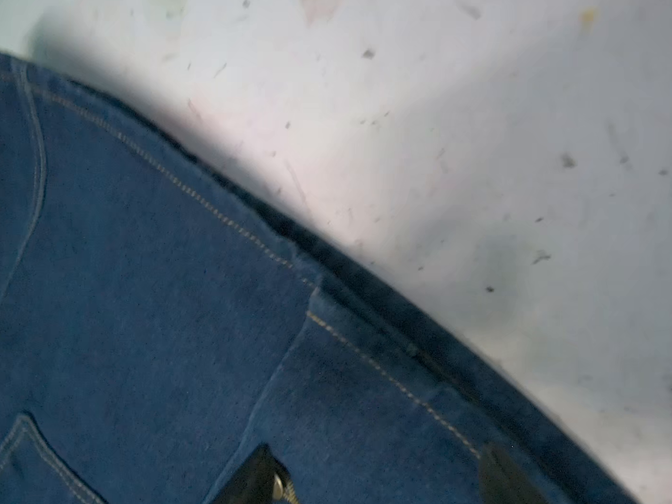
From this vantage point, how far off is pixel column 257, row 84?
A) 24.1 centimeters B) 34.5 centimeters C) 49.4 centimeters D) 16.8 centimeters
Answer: D) 16.8 centimeters
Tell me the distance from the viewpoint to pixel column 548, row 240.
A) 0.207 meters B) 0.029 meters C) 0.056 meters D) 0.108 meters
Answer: D) 0.108 meters
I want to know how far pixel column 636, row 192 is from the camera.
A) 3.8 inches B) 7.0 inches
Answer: A) 3.8 inches
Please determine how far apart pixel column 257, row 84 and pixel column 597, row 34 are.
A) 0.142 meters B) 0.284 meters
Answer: A) 0.142 meters
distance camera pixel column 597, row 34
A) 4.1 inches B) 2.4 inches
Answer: A) 4.1 inches
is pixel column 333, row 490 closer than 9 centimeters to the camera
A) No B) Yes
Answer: A) No
